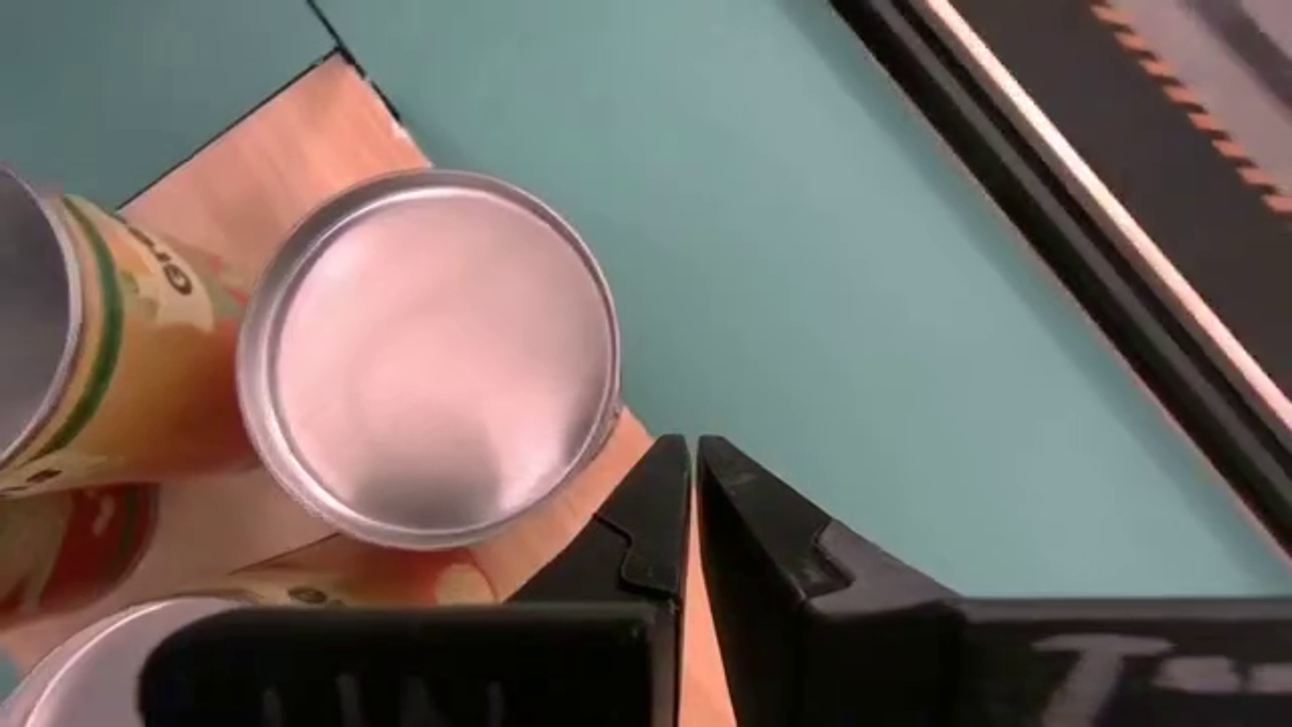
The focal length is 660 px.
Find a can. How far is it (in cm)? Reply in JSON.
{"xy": [428, 344], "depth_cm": 14.0}
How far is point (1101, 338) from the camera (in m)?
0.264
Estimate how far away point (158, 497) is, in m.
0.212
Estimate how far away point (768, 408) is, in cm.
25.9
